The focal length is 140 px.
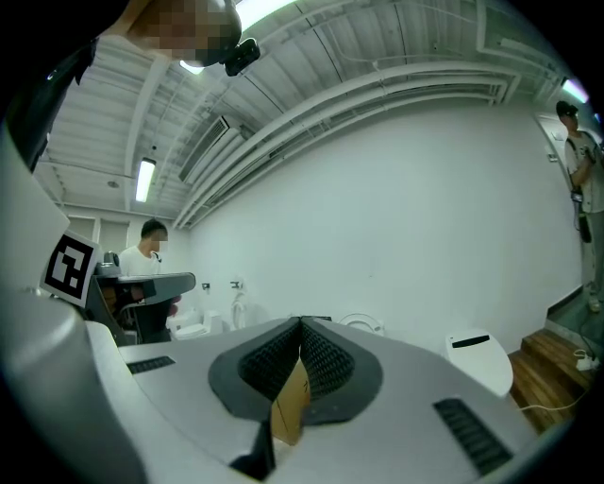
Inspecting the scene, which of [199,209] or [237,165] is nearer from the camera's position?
[237,165]

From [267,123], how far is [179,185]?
1888 mm

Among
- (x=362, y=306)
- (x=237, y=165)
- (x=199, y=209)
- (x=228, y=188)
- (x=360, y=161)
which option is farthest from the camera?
(x=199, y=209)

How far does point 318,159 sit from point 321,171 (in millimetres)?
188

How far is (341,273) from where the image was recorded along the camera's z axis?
47.67 inches

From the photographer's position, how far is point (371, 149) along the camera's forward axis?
3.935 feet

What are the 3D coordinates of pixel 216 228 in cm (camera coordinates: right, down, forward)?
(-159.7, -24.2, 243.0)

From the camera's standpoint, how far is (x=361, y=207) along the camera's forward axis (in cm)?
119.6

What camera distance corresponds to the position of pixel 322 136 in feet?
4.45

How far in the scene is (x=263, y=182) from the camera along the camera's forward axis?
191.0 centimetres

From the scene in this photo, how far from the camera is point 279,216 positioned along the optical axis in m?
1.66

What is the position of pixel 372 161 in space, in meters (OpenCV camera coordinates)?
(0.676, -0.769, 1.185)

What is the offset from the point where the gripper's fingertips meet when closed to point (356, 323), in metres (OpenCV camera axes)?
(0.383, 0.519, 0.766)

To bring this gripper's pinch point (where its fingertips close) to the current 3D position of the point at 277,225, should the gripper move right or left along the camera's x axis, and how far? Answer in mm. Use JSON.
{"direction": "left", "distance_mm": 276}

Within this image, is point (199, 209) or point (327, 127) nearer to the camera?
point (327, 127)

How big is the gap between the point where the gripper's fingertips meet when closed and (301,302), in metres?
1.37

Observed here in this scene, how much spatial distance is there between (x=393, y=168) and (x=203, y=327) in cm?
306.1

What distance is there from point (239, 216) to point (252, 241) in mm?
560

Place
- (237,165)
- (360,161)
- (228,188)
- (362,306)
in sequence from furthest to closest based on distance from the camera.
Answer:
1. (228,188)
2. (237,165)
3. (360,161)
4. (362,306)

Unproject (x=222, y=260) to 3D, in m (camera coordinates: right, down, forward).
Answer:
(-1.325, 0.320, 2.179)

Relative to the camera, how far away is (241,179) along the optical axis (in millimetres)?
2052

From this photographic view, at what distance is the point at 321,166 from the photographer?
1466 millimetres

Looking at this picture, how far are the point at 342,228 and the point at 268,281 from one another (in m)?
1.02

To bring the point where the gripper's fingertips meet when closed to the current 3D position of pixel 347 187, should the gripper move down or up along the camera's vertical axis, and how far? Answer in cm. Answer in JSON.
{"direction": "up", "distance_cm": 56.7}

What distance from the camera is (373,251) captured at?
110.1cm

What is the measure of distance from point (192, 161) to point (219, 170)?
0.42m

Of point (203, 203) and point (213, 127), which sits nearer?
point (213, 127)
